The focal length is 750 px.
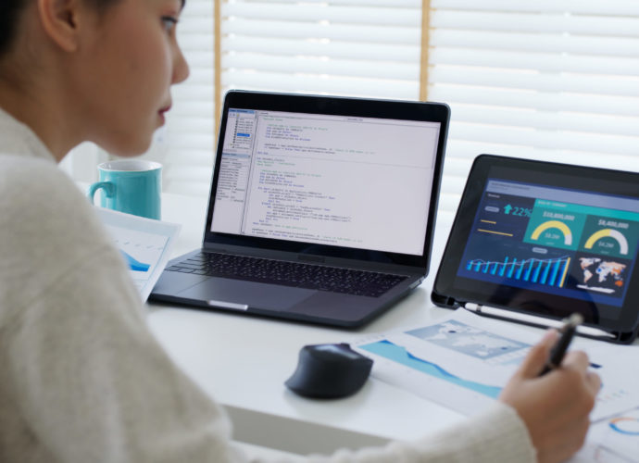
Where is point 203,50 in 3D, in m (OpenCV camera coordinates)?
(-0.43, -0.67, 2.76)

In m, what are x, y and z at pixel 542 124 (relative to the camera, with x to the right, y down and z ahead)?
(0.69, -0.33, 2.33)

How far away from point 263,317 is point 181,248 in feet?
1.24

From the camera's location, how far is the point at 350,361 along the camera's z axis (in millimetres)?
805

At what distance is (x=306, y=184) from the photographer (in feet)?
4.12

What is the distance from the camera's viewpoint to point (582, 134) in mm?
2334

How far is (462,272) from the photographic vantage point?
3.56 feet

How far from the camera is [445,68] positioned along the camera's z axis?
2455 millimetres

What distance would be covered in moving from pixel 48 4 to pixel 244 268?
640 mm

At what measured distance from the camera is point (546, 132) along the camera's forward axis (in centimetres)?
235

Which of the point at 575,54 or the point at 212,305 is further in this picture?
the point at 575,54

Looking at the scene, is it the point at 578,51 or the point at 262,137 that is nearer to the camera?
the point at 262,137

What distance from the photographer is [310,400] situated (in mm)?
798

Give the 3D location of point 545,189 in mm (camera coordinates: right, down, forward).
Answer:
(321, -60, 1065)

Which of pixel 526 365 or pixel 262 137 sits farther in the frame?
pixel 262 137

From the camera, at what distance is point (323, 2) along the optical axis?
259 cm

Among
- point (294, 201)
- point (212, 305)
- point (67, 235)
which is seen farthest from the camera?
point (294, 201)

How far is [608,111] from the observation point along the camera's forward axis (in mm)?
2264

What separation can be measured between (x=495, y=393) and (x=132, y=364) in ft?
1.40

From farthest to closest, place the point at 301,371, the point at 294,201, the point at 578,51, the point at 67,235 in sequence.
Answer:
the point at 578,51 > the point at 294,201 > the point at 301,371 > the point at 67,235

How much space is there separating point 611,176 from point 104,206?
882 mm

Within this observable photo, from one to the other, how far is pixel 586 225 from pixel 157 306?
0.61 metres

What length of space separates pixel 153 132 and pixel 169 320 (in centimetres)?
33
